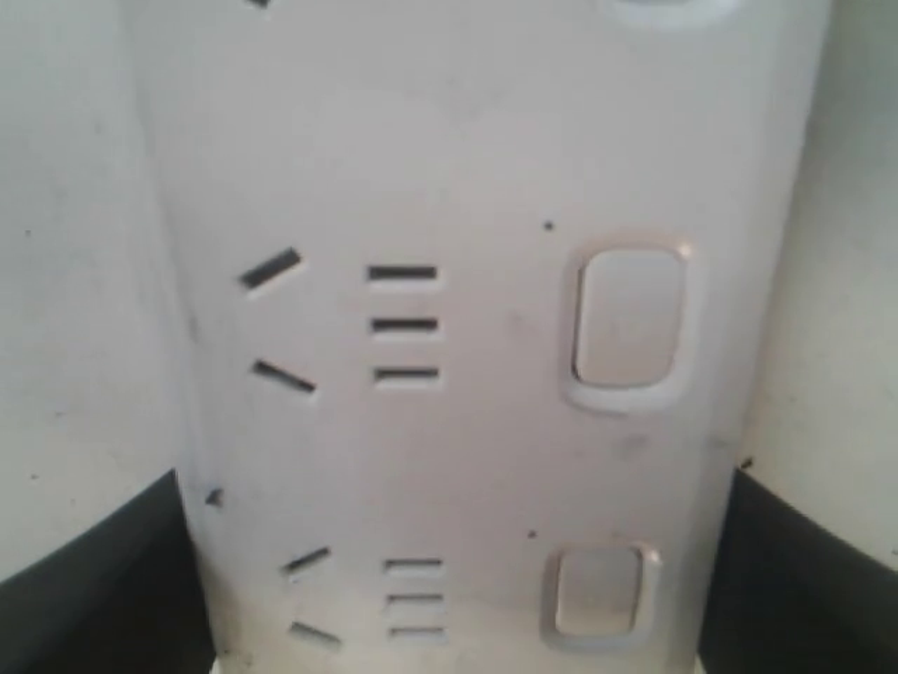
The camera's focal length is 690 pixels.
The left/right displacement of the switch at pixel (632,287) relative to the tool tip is 0.6 inches to the right.
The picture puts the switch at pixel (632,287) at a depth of 2.3 inches.
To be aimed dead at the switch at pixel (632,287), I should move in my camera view up.
